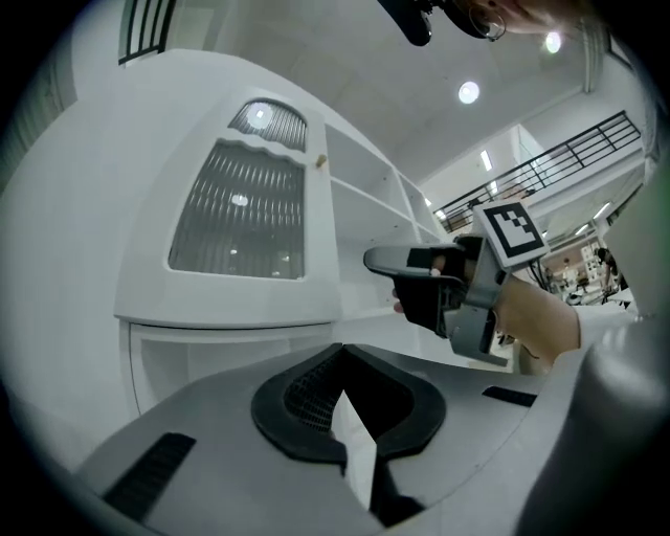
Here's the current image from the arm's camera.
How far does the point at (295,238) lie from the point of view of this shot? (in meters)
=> 0.240
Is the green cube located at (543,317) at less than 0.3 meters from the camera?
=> No green cube in this image.
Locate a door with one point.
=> (242,221)
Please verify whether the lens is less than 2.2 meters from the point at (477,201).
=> No.
